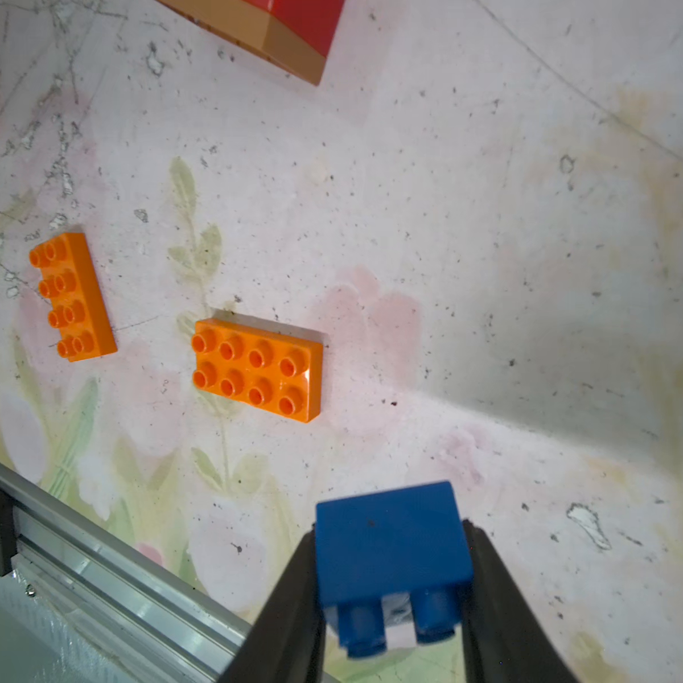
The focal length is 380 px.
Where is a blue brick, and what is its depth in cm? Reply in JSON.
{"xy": [391, 537], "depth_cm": 8.2}
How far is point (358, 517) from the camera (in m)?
0.085
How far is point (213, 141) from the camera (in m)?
0.167
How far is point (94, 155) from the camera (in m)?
0.196
